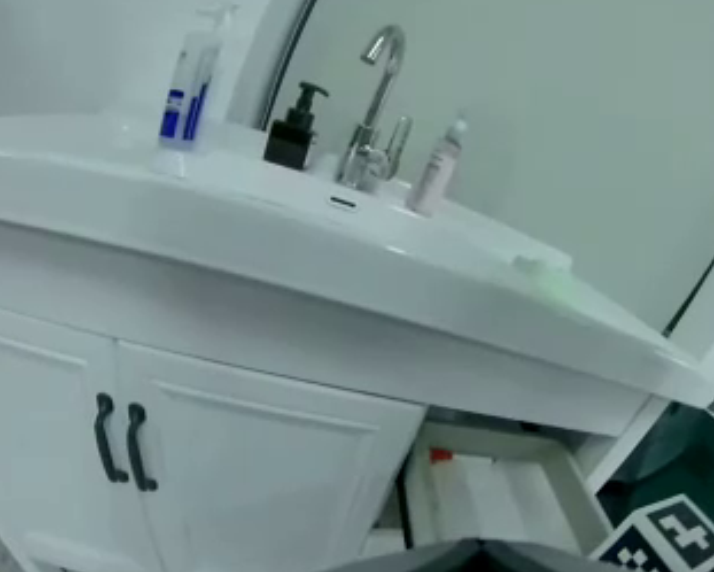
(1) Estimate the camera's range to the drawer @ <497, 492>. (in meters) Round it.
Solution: 0.39
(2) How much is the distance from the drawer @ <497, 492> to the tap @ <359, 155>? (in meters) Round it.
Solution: 0.59
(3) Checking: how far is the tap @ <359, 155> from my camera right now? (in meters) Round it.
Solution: 0.63
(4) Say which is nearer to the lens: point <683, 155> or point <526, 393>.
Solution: point <526, 393>
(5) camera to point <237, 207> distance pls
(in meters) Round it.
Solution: 0.23
